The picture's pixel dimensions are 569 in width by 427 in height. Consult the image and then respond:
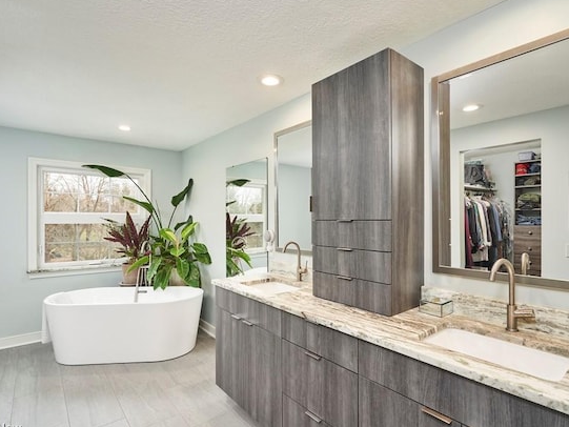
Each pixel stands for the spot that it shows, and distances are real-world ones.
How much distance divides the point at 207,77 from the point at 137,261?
2482 millimetres

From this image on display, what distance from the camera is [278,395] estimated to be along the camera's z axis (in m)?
1.93

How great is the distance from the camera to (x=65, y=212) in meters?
4.17

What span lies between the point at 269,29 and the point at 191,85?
0.98 meters

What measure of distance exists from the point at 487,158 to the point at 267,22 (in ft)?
4.38

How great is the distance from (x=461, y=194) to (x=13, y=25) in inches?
99.6

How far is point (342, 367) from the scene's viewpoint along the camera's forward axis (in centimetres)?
153

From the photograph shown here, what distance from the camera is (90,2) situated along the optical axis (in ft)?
5.25

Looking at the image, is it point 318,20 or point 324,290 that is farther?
point 324,290

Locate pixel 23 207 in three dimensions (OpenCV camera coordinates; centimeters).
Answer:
(-297, -6, 388)

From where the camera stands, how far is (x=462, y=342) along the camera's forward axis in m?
1.47

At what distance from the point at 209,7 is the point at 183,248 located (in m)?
2.98

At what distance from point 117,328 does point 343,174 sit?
2.76 m

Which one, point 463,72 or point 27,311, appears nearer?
point 463,72

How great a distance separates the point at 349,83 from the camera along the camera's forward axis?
6.06 ft

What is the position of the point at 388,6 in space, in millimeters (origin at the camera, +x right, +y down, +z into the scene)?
(509, -1006, 1581)

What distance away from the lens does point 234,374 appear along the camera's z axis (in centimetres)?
238

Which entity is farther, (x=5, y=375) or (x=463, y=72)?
(x=5, y=375)

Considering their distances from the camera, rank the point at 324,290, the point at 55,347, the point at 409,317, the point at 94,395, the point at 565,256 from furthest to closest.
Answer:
the point at 55,347 → the point at 94,395 → the point at 324,290 → the point at 409,317 → the point at 565,256

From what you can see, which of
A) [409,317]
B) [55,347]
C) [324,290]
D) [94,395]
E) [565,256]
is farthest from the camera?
[55,347]

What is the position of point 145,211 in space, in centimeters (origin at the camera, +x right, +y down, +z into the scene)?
(-193, -2, 466)

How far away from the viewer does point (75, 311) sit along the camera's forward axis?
319 cm

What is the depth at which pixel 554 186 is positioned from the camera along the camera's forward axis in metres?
1.38
